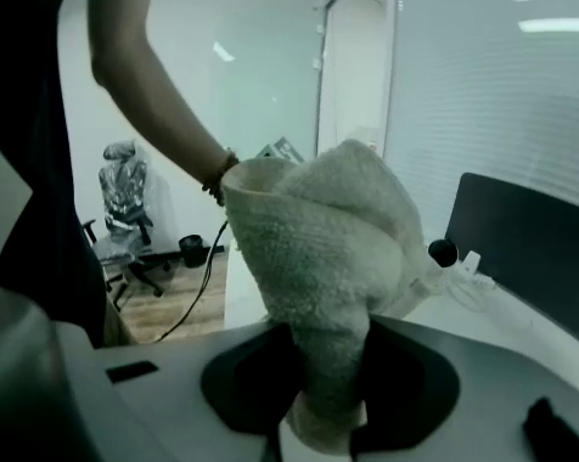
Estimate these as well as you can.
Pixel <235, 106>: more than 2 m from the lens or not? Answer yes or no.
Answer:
no
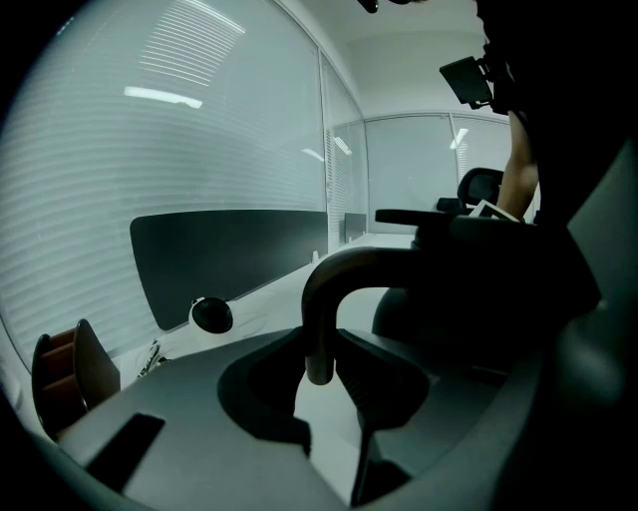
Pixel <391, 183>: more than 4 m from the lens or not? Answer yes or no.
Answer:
no
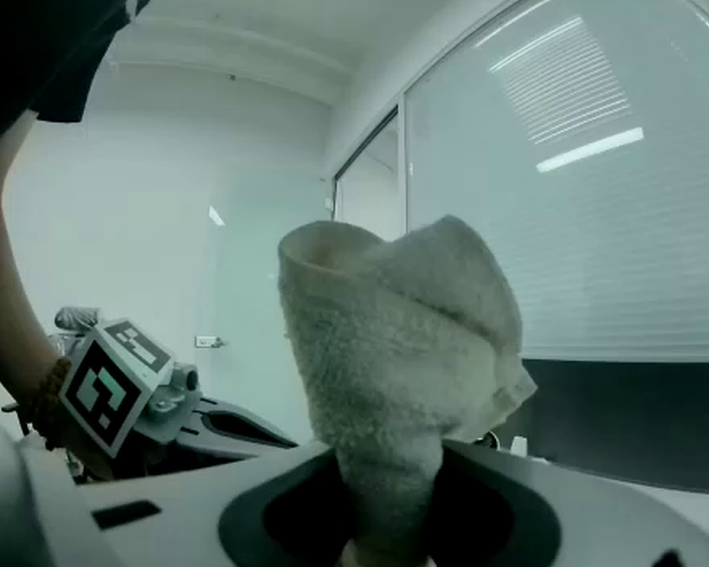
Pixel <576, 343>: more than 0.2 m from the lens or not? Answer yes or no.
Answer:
yes
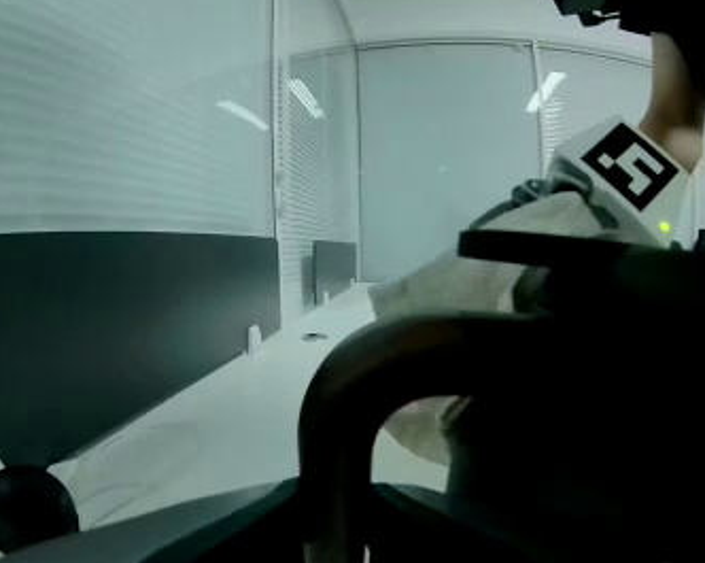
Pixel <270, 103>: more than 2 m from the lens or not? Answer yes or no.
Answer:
no
